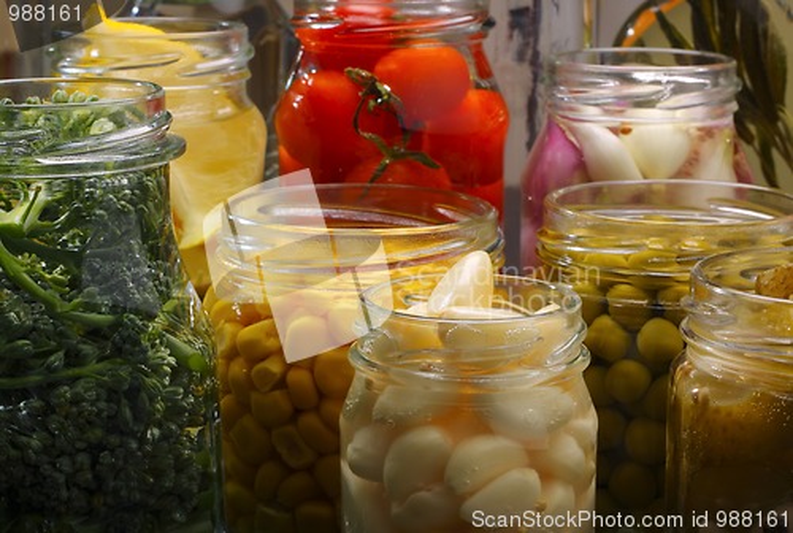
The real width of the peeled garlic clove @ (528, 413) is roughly 1.4cm.
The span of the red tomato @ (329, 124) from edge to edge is 3.8cm.
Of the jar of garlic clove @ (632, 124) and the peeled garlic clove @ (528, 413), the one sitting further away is the jar of garlic clove.
